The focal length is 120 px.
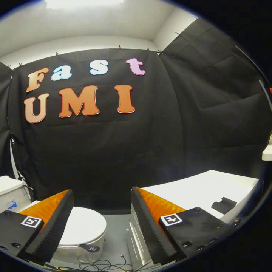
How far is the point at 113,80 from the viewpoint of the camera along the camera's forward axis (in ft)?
3.595

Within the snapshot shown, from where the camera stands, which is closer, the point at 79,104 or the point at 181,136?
the point at 79,104

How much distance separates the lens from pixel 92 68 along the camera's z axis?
106.9 centimetres

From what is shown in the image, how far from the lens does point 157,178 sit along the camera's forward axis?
1149 millimetres

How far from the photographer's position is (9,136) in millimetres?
870

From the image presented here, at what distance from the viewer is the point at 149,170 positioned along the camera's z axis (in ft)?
3.712

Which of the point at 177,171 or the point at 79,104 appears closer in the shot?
the point at 79,104

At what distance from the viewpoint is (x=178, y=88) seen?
1.217m

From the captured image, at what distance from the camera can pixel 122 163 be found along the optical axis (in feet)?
3.556

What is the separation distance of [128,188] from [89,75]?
1.351 meters

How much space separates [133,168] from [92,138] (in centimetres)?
48.7

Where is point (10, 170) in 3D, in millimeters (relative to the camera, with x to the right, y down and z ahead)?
(-1378, 448, 797)

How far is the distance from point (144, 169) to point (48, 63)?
1780mm

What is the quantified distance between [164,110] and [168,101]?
12.7 centimetres

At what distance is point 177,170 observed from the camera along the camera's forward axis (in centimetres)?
118.5

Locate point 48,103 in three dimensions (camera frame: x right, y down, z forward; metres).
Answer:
(-0.840, -0.400, 0.966)
